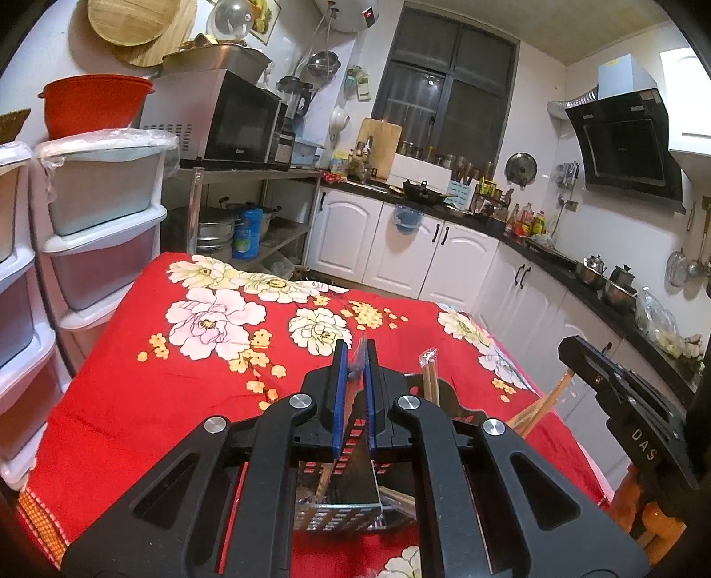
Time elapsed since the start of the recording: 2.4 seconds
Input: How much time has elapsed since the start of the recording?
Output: 2.4 seconds
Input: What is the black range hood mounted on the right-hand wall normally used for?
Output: It is used to draw away smoke, steam and odours produced during cooking.
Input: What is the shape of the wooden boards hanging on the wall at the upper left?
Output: Round
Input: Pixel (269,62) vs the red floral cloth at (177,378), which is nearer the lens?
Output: The red floral cloth at (177,378).
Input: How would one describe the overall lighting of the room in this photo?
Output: Brightly and fairly evenly lit
